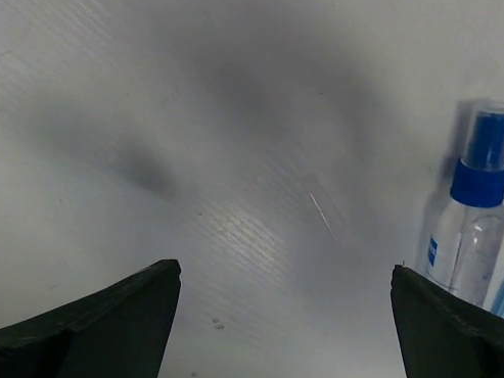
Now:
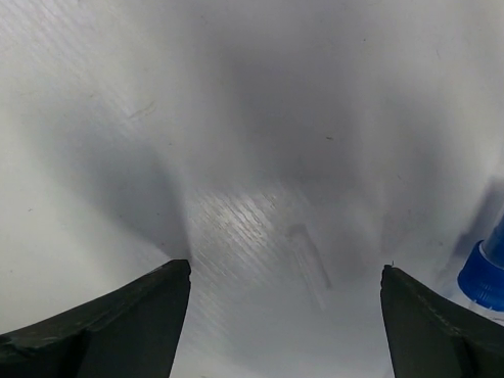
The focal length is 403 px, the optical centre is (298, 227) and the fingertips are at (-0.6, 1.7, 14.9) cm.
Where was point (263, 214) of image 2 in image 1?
[276, 171]
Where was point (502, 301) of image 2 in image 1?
[489, 198]
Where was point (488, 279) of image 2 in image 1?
[473, 183]
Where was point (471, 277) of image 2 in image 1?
[460, 186]
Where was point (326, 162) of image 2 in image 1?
[321, 116]
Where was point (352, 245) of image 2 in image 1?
[356, 184]
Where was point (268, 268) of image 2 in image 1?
[290, 217]
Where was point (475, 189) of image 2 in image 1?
[447, 115]
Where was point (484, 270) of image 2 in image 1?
[469, 177]
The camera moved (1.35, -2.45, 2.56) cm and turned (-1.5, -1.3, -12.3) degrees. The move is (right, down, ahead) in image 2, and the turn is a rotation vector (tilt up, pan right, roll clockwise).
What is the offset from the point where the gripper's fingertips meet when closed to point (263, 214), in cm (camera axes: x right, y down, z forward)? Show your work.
In image 1: (276, 171)
Lens distortion: small
Corrected for the turn = (276, 171) rotated by (1.5, 1.3, 12.3) degrees = (299, 158)
Shift in y = 158 - 214 = -56 px
Pixels from centre = 158 - 227 = -69 px
Depth = (focal length * move down - pixels from centre * move ahead) / shift = (403 * (-2.45) - (-69) * 2.56) / (-56) = (-987.35 - (-176.64)) / (-56) = -810.71 / (-56) = 14.5 cm
Right of the camera = (x - centre x) * depth / focal length = (263 - 298) * 14.5 / 403 = -1.3 cm
Down from the camera = (y - centre y) * depth / focal length = (214 - 227) * 14.5 / 403 = -0.5 cm
From the fingertips = (right, down, depth) - fingertips = (-1.3, -0.5, 14.5) - (-0.6, 1.7, 14.9) = (-0.7, -2.2, -0.4) cm
Would closing now pinch that exact spot? maybe
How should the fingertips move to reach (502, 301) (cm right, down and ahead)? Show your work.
In image 1: (489, 198)
Lens distortion: small
Corrected for the turn = (489, 198) rotated by (1.5, 1.3, 12.3) degrees = (503, 230)
Shift in y = 230 - 301 = -71 px
Pixels from centre = 230 - 227 = 3 px
Depth = (focal length * move down - pixels from centre * move ahead) / shift = (403 * (-2.45) - 3 * 2.56) / (-71) = (-987.35 - 7.68) / (-71) = -995.03 / (-71) = 14.0 cm
Right of the camera = (x - centre x) * depth / focal length = (502 - 298) * 14.0 / 403 = 7.1 cm
Down from the camera = (y - centre y) * depth / focal length = (301 - 227) * 14.0 / 403 = 2.6 cm
From the fingertips = (right, down, depth) - fingertips = (7.1, 2.6, 14.0) - (-0.6, 1.7, 14.9) = (7.7, 0.9, -0.9) cm
Would closing now pinch that exact spot? no
